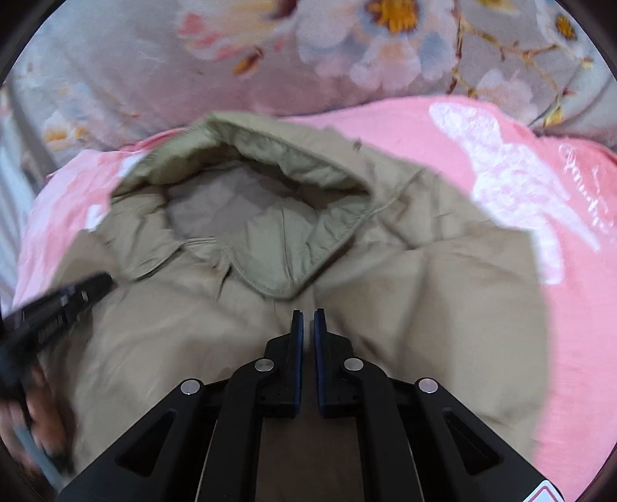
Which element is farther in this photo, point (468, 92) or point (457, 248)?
point (468, 92)

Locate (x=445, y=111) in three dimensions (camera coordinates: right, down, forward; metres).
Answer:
(0.190, -0.205, 0.246)

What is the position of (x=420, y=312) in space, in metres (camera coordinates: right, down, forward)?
(0.049, 0.024, 0.097)

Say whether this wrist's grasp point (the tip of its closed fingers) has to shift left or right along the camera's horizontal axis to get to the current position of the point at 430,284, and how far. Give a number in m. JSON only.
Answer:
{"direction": "right", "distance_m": 0.055}

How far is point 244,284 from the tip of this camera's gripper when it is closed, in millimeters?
50

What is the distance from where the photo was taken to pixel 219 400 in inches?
2.47

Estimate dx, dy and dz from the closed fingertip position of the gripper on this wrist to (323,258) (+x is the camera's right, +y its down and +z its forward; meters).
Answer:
(0.006, -0.037, 0.001)

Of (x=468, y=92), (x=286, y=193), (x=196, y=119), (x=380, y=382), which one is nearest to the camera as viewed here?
(x=380, y=382)

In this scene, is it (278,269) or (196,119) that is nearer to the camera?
(278,269)

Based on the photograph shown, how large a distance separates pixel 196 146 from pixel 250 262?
10.3cm

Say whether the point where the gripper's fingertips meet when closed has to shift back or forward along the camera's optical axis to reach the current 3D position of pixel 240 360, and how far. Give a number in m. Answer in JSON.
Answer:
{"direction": "back", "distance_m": 0.027}

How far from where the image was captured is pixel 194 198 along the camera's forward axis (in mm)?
198

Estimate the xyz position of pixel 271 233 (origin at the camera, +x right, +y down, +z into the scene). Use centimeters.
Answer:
(-2.5, -1.7, 15.5)

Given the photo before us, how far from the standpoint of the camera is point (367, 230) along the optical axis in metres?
0.140

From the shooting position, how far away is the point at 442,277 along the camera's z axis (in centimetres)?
10.1

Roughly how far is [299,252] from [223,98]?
0.302 meters

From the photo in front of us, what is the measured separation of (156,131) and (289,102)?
0.915 ft

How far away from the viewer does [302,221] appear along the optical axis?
0.497 feet

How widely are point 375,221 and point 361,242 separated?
17 mm

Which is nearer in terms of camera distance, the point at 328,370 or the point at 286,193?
the point at 328,370

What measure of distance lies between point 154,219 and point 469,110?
0.415 m

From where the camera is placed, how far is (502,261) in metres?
0.099

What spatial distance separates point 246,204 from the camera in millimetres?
181

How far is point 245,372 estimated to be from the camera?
0.225 feet

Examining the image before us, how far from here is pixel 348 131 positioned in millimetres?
244

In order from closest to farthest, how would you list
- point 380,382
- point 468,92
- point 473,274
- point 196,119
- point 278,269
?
point 380,382
point 473,274
point 278,269
point 468,92
point 196,119

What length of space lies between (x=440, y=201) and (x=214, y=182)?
0.185 m
